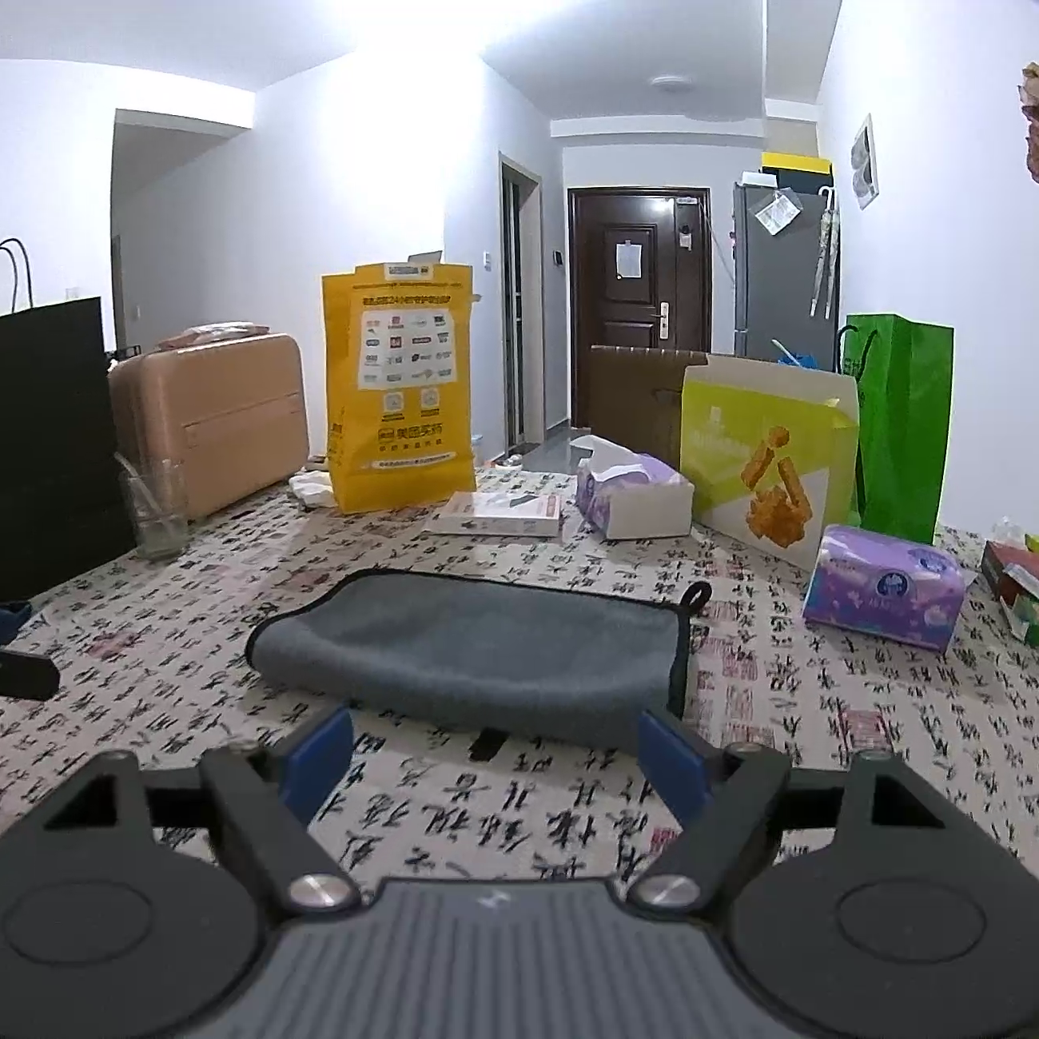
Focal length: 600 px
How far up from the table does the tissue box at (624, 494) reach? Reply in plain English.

It stands 7.0 cm high.

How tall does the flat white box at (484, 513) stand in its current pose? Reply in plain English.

Its top is 1.7 cm up.

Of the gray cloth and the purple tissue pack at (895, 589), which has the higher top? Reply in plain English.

The purple tissue pack is taller.

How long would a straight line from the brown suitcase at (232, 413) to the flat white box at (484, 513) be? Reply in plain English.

It comes to 39.4 cm.

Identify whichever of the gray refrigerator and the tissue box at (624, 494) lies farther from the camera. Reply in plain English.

That would be the gray refrigerator.

